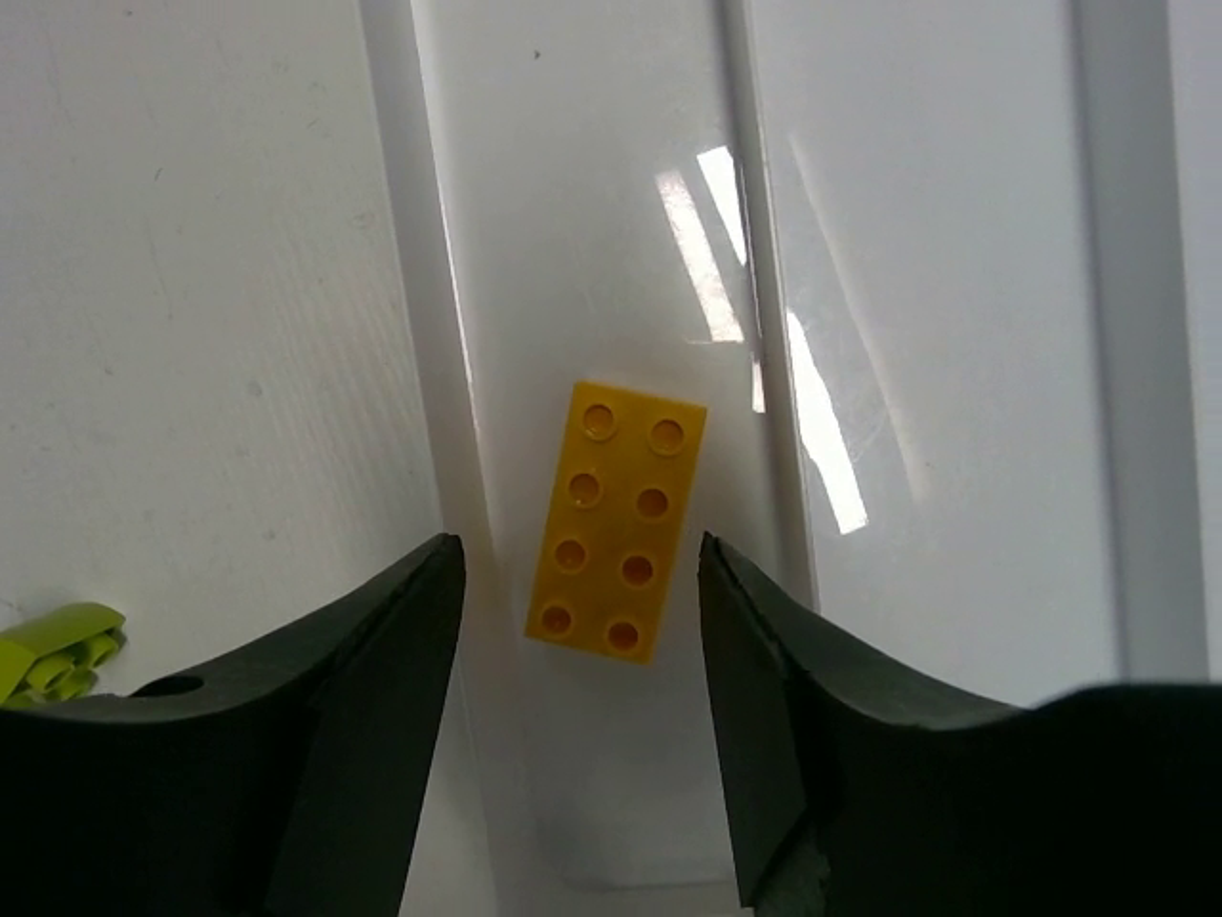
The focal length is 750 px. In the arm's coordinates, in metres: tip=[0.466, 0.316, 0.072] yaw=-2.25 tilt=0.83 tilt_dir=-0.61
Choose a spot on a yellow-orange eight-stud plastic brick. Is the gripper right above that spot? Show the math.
Yellow-orange eight-stud plastic brick: at (625, 472)
Where the gripper would land: (592, 533)
Error right in the image ≈ 0.007 m
Error up in the image ≈ 0.015 m
Image right, in the arm's axes = (cos(yaw), sin(yaw)) = (cos(-2.25), sin(-2.25)) = (-0.628, -0.778)
Image up, in the arm's axes = (-sin(yaw), cos(yaw)) = (0.778, -0.628)
Move = error right × image right + error up × image up = 0.007 × (-0.628, -0.778) + 0.015 × (0.778, -0.628) = (0.007, -0.015) m
Target = tip + move = (0.466, 0.316) + (0.007, -0.015) = (0.473, 0.301) m
Length of the move = √(0.007² + (-0.015)²) = 0.017 m
Lined up (within 0.02 m)? 0.017 < 0.02, so yes
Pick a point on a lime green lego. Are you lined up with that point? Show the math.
Lime green lego: at (52, 654)
Where the gripper would land: (592, 533)
Error right in the image ≈ -0.142 m
Error up in the image ≈ -0.035 m
Image right, in the arm's axes = (cos(yaw), sin(yaw)) = (cos(-2.25), sin(-2.25)) = (-0.628, -0.778)
Image up, in the arm's axes = (-sin(yaw), cos(yaw)) = (0.778, -0.628)
Move = error right × image right + error up × image up = -0.142 × (-0.628, -0.778) + (-0.035) × (0.778, -0.628) = (0.062, 0.132) m
Target = tip + move = (0.466, 0.316) + (0.062, 0.132) = (0.528, 0.448) m
Length of the move = √(0.062² + 0.132²) = 0.146 m
Lined up (within 0.02 m)? 0.146 ≥ 0.02, so no
